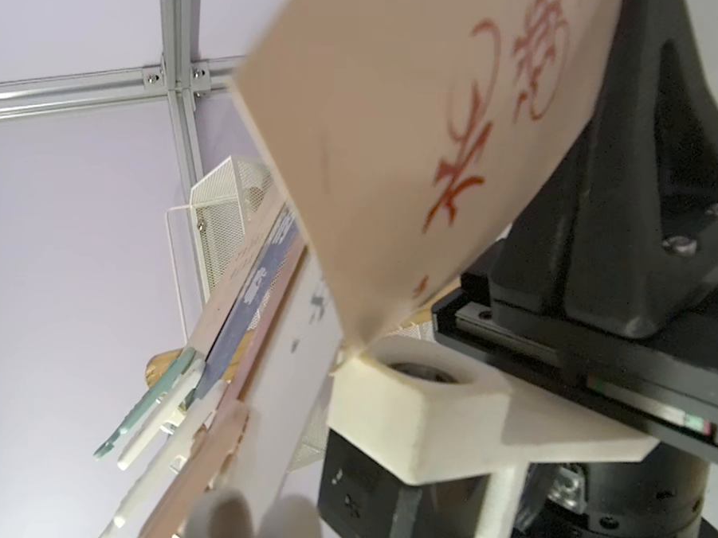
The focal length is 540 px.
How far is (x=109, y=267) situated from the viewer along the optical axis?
0.66 metres

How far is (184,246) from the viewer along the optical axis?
27.25 inches

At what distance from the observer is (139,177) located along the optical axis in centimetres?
69.6

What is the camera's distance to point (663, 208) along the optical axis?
0.580ft

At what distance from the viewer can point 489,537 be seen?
13.4 centimetres

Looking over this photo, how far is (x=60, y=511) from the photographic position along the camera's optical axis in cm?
59.0

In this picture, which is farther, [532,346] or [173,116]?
[173,116]

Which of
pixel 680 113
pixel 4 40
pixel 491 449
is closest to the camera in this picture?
pixel 491 449

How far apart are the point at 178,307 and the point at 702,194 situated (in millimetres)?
609

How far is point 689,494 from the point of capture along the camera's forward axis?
0.631 feet

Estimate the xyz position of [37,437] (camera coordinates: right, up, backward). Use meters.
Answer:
(-0.408, -0.197, -0.596)

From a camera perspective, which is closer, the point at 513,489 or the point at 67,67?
the point at 513,489

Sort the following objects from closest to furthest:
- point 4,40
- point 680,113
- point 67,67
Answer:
point 680,113 < point 4,40 < point 67,67

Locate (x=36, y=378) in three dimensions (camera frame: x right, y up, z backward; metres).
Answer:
(-0.413, -0.128, -0.608)

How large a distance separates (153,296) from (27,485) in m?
0.28

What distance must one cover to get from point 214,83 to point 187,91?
1.51 inches

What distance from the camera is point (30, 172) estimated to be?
65.0cm

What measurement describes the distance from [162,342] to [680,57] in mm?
627

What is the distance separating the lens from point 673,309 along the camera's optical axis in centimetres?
15.7

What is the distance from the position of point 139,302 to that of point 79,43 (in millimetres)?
303

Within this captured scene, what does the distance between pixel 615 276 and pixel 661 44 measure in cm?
5.2

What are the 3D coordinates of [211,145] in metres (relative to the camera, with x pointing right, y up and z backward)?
(-0.209, 0.160, -0.736)
